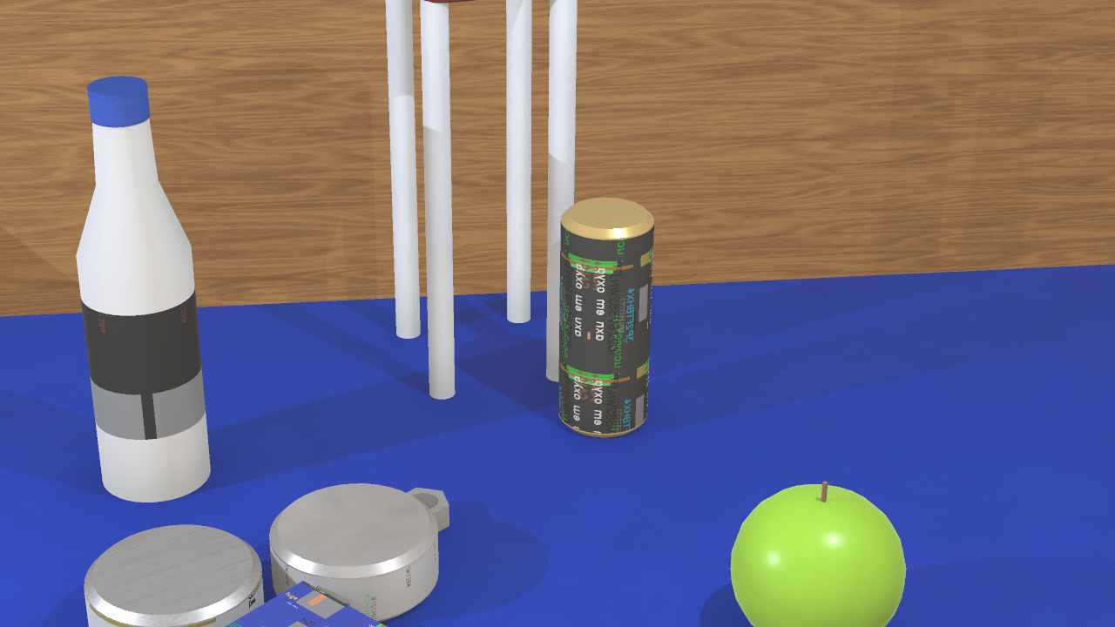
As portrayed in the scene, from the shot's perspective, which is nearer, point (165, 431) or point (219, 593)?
point (219, 593)

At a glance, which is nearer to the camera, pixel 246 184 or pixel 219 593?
pixel 219 593

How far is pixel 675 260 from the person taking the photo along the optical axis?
1.445 meters

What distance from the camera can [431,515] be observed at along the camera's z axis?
0.939 metres

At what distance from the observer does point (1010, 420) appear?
43.30 inches

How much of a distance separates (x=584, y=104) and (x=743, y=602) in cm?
58.5

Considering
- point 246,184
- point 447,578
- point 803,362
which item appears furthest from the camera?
point 246,184

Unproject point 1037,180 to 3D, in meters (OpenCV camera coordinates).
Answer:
(0.381, -0.106, 1.455)

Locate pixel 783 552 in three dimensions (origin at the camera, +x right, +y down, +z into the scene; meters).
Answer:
(0.106, 0.112, 0.855)

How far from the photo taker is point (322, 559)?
0.899 m

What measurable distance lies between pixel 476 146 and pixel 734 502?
0.461m

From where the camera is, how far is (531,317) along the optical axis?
1.217 metres

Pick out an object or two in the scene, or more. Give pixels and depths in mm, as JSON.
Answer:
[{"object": "bottle", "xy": [139, 311], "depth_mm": 957}]

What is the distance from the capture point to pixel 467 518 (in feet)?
3.271

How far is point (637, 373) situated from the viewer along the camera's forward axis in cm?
106.1

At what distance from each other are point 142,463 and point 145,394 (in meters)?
0.044

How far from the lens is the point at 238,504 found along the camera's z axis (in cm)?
100.7

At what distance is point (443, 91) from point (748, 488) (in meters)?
0.281
